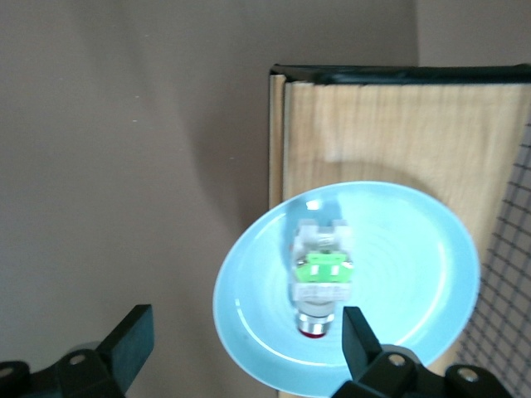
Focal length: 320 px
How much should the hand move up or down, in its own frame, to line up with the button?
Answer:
12 mm up
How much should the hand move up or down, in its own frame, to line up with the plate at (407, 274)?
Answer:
2 mm up
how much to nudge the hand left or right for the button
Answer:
44 mm to the right
